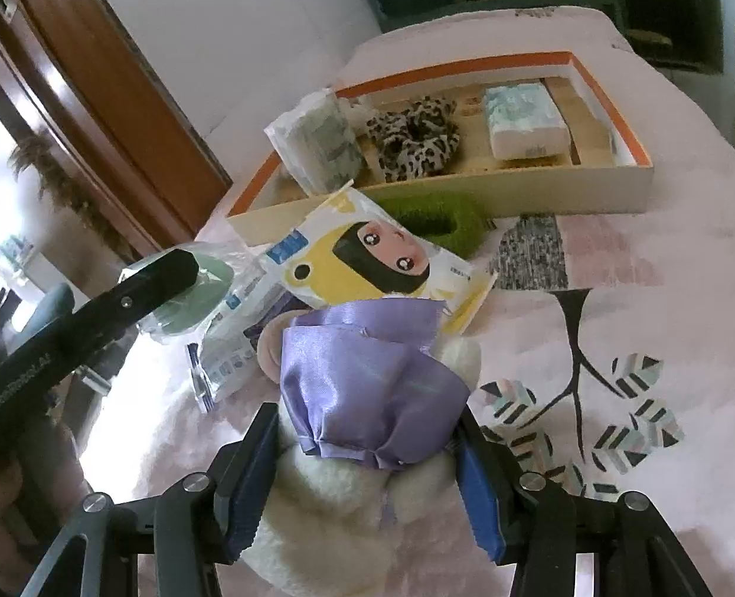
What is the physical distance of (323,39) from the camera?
2.058 feet

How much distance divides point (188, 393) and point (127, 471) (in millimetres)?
79

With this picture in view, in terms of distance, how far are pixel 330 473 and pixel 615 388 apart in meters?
0.118

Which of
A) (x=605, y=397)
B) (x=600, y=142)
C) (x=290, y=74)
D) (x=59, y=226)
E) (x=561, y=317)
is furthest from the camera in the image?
(x=290, y=74)

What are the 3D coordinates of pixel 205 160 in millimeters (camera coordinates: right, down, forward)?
(-188, -163, 376)

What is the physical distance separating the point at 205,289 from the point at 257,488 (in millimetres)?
108

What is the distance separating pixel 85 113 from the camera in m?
0.243

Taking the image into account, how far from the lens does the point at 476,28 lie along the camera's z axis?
1.686 ft

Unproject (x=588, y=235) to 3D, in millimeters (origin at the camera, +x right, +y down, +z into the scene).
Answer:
(122, -36, 174)

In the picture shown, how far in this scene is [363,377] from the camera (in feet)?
0.295

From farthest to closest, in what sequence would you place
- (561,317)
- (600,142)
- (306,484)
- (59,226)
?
(59,226), (600,142), (561,317), (306,484)

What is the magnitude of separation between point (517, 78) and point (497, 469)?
0.378 meters

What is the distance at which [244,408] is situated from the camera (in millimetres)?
186

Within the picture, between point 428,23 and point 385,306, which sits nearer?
point 385,306

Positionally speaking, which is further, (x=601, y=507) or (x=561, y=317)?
(x=561, y=317)

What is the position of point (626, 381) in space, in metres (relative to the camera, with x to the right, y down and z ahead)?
(0.109, 0.033, 0.122)

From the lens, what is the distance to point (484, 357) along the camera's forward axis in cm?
15.7

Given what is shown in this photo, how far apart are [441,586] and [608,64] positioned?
0.513 meters

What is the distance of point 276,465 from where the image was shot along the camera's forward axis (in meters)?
0.097

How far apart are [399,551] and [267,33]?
2.173 ft

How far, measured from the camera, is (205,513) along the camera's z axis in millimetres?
65

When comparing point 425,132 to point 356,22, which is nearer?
point 425,132

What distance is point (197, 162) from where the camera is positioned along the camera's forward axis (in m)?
0.366
